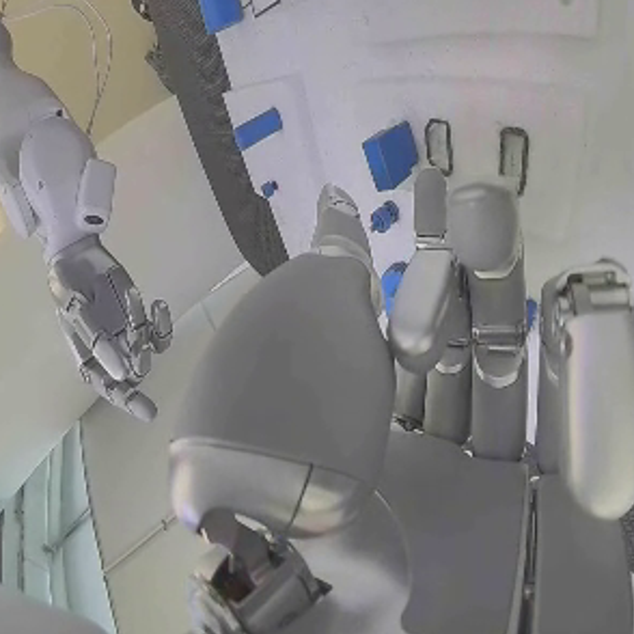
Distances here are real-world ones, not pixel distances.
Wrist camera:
[request] how far apart the spot at pixel (510, 119) and the spot at pixel (331, 5)
[reply] 0.106m
[request] how far apart the spot at pixel (404, 52) and the spot at pixel (285, 121)
[reply] 0.123m
[request] how far apart the spot at pixel (393, 171) and the spot at pixel (395, 262)
[reply] 0.092m
[request] Along the optical axis, what's the offset from the spot at pixel (404, 52) to the spot at pixel (285, 121)?
[reply] 0.102m
[request] How far away does the spot at pixel (395, 262) sit from the point where this was shot?
[reply] 0.209m
[request] The spot at pixel (510, 119): more than 0.04m from the lens or not? (yes/no)
[reply] Yes
